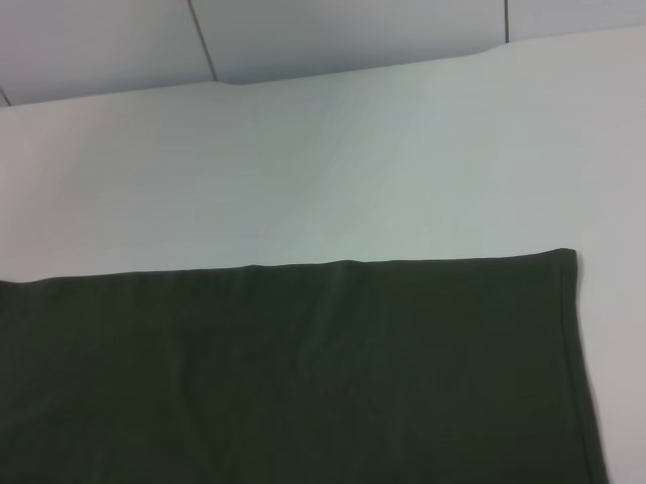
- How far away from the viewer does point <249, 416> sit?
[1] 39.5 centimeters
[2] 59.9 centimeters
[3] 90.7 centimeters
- 1
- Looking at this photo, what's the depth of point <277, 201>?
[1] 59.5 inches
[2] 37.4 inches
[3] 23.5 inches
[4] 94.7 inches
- 3
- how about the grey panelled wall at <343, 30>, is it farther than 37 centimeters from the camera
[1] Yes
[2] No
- 1
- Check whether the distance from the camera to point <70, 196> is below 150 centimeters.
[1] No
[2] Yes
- 2
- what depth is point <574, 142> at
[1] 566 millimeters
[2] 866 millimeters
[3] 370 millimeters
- 1
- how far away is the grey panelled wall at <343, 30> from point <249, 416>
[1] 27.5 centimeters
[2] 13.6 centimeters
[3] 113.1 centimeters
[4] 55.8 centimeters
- 4
